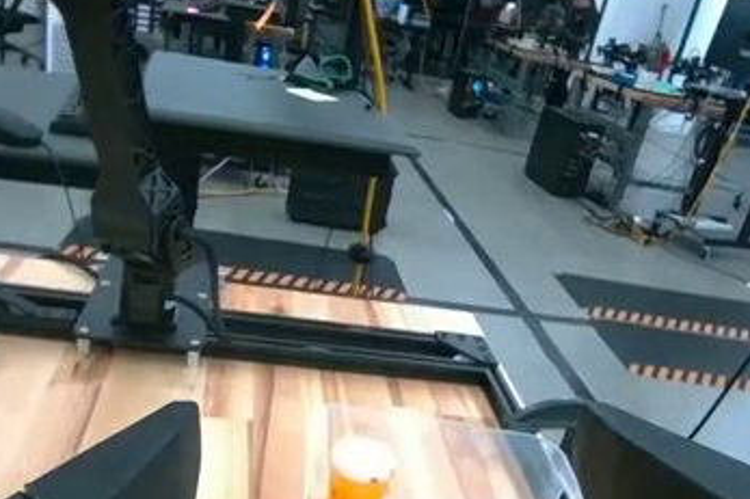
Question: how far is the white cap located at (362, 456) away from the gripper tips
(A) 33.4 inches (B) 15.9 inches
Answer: B

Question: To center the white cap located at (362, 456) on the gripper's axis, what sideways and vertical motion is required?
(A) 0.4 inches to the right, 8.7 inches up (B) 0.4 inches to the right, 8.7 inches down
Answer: B

